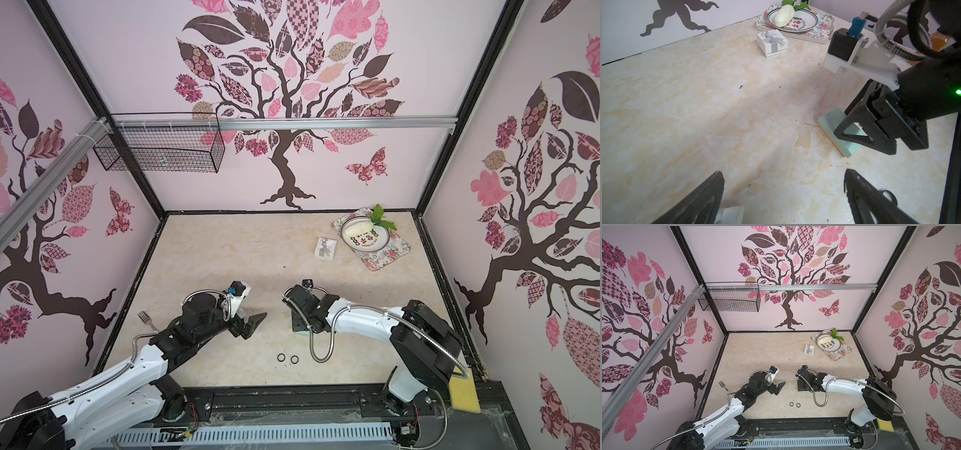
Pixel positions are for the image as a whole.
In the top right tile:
- Where does the box located at x=831, y=124 sit, left or right, with respect to the gripper?
- Pretty sure it's right.
- Where does the silver bow located at x=771, y=40 sit, left or right, with respect to the gripper?
- Pretty sure it's left.
- How much more must the gripper move forward for its fingers to be level with the box located at x=831, y=124? Measure in m.
- 0.137 meters ahead.
- what is distance of the silver bow located at x=771, y=40 to the camera
Measure in m.
- Around 0.369 meters.
